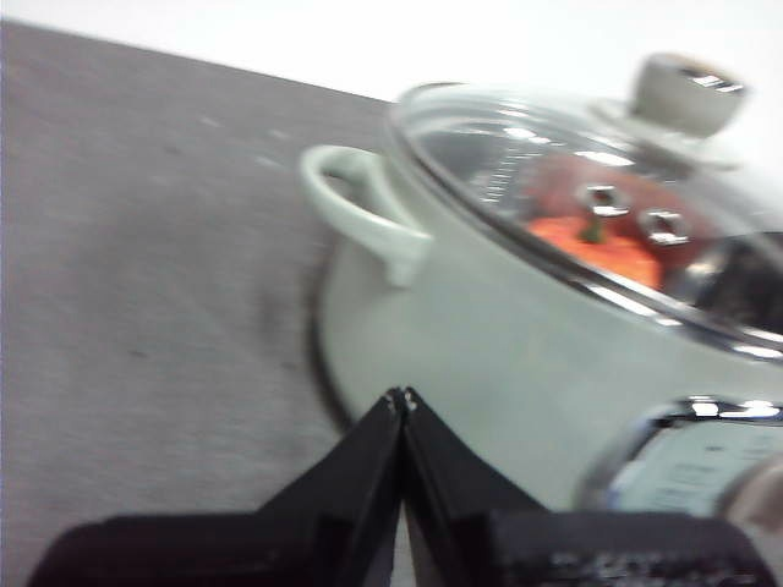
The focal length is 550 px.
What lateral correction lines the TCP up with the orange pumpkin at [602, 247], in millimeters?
106 mm right
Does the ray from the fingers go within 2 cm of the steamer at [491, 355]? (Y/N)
N
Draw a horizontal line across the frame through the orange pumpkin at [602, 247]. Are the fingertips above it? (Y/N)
N
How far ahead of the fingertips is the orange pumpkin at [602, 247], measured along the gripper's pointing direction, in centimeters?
16.7 cm
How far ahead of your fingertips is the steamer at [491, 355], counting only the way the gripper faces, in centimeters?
6.3 cm
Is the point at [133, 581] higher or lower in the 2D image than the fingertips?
lower
